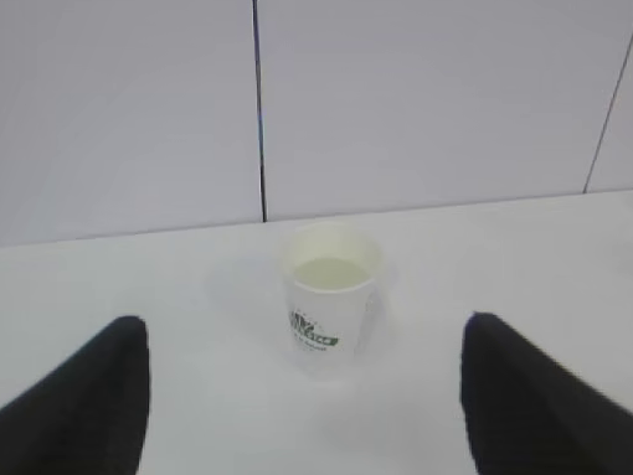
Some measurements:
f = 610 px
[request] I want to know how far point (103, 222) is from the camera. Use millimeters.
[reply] 586
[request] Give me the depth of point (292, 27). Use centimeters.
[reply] 51.3
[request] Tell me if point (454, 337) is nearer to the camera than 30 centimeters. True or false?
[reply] False.
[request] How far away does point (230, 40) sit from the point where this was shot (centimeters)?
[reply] 50.8
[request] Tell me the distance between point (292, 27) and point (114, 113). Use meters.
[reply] 0.172
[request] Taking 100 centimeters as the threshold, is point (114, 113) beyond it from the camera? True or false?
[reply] False.
